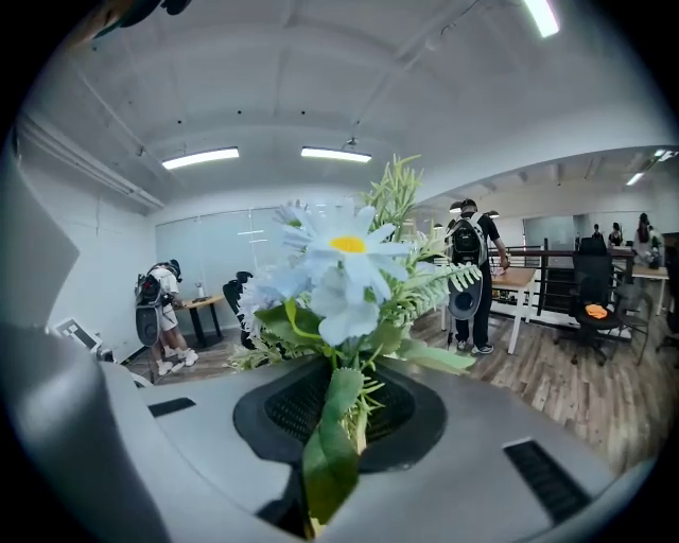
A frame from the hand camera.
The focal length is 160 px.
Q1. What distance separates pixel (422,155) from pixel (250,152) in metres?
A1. ~3.80 m.

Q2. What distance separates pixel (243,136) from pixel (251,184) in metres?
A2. ~1.08 m.

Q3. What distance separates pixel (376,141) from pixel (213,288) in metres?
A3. ~4.96 m.

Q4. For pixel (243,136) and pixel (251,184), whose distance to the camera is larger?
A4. Pixel (251,184).

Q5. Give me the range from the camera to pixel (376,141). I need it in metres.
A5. ~3.14 m.

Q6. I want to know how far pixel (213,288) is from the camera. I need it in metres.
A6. ~2.89 m.

